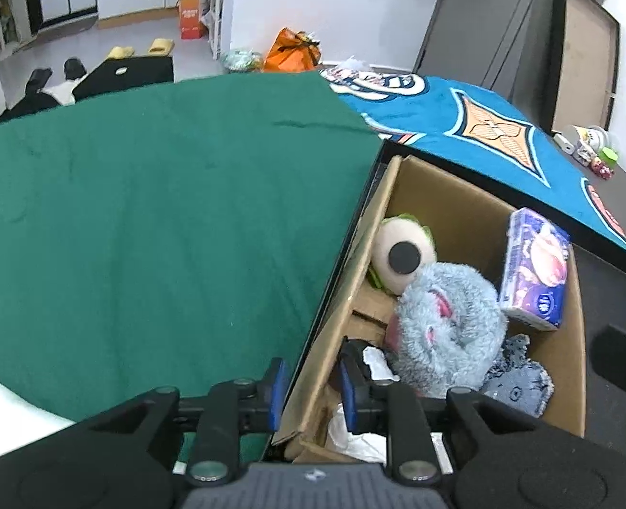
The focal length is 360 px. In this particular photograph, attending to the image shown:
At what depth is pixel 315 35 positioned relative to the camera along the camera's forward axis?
124.7 cm

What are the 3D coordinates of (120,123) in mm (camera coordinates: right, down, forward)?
(-240, -168, 378)

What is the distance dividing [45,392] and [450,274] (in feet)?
0.955

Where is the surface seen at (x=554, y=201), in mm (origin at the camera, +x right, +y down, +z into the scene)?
(342, -81, 416)

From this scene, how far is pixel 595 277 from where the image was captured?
0.329 metres

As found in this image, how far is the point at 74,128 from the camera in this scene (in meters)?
0.366

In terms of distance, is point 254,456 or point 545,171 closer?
point 254,456

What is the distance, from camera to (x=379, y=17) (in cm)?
125.8

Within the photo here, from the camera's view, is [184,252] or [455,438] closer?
[455,438]

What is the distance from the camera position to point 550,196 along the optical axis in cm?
42.2

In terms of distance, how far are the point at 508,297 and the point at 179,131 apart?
0.374m

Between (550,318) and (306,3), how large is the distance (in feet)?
4.591

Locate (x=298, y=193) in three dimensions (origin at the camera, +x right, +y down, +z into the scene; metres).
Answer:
(-0.014, -0.059, 0.339)

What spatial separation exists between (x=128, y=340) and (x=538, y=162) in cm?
58.5

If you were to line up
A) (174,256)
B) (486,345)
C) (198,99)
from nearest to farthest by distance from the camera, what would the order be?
1. (486,345)
2. (174,256)
3. (198,99)

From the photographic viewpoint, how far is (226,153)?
0.362 metres

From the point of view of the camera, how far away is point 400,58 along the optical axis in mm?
1464

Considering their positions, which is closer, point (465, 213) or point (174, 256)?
point (465, 213)

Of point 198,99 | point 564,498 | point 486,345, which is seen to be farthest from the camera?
point 198,99

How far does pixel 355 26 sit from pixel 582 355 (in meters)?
1.504

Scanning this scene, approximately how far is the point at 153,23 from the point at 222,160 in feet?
7.166

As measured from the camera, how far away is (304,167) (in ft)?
1.194

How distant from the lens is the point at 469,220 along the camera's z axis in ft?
0.776
